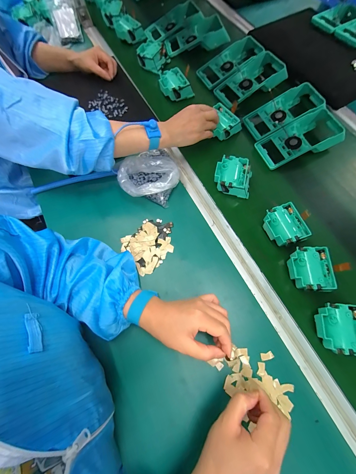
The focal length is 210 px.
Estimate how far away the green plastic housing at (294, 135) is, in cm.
48.5
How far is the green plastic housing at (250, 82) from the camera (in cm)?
56.7
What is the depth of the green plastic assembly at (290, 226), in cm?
41.1
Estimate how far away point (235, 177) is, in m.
0.44
